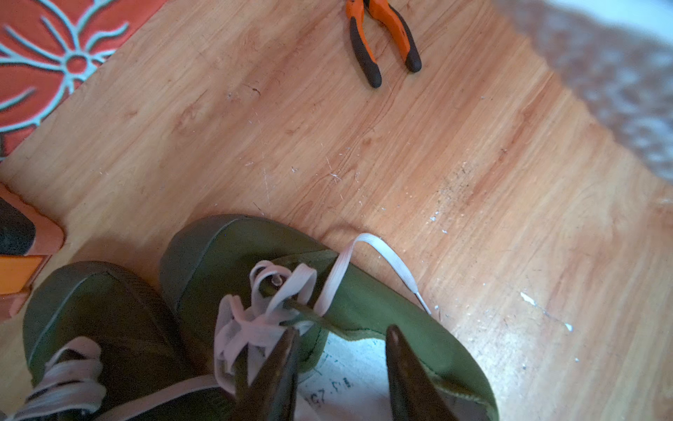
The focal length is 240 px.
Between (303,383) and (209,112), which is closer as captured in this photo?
(303,383)

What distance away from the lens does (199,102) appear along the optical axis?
0.902 ft

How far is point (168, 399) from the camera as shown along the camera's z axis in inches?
5.92

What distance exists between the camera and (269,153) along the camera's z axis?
9.86 inches

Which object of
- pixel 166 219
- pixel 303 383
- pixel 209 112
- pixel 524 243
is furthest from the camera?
pixel 209 112

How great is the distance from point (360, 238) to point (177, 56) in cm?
31.1

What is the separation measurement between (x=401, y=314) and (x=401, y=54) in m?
0.242

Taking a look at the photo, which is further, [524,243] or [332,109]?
[332,109]

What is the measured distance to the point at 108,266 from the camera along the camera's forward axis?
0.689ft

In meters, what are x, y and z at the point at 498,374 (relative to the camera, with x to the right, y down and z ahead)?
(0.124, 0.126, 0.185)

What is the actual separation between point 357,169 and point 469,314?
0.154 metres

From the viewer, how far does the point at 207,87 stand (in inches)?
10.97

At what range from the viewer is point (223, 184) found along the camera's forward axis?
0.247m

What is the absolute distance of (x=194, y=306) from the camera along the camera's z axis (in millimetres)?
178

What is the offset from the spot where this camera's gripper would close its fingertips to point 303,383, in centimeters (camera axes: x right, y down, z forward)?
(-2.6, 6.6, 6.8)

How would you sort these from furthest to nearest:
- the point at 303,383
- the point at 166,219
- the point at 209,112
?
the point at 209,112 → the point at 166,219 → the point at 303,383

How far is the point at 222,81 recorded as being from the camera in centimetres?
27.9

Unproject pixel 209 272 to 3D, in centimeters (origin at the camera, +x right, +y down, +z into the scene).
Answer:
(-10.1, 5.0, 18.1)

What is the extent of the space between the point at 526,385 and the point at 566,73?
0.276 meters

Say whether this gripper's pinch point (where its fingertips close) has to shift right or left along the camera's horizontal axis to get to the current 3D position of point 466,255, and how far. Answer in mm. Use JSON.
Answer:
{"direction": "right", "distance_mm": 111}

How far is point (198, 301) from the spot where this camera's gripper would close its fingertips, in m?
0.137

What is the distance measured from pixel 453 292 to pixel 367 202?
104 mm

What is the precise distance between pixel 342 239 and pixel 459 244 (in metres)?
0.104

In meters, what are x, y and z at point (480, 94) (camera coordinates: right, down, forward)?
(0.144, -0.105, 0.243)

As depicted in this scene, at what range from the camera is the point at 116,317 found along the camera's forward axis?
0.179 metres

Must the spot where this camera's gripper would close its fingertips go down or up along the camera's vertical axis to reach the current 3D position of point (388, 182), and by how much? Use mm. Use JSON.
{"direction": "up", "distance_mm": 69}

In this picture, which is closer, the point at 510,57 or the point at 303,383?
the point at 303,383
